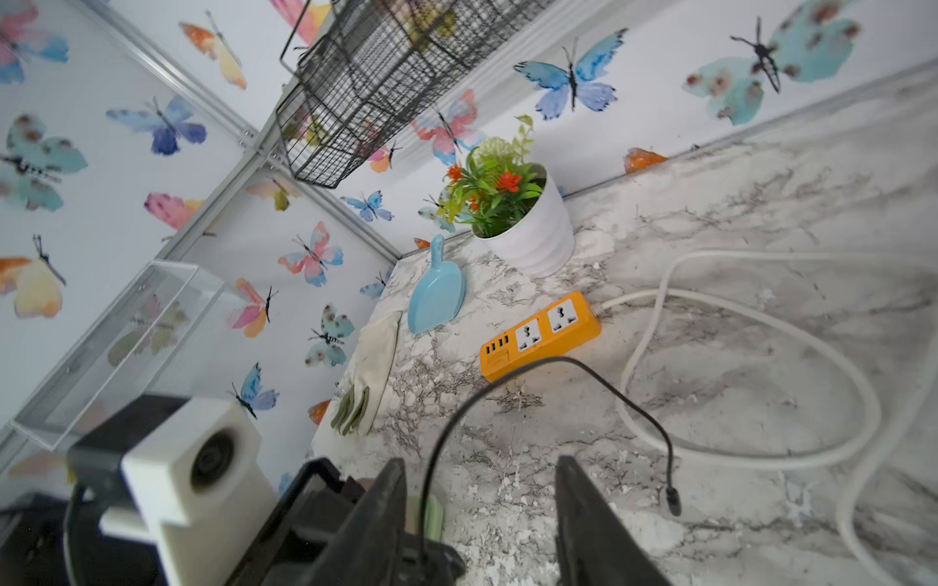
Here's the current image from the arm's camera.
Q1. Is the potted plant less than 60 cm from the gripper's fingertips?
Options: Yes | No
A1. Yes

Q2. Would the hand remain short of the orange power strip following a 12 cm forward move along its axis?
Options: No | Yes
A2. Yes

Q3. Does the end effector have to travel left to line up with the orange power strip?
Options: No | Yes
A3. No

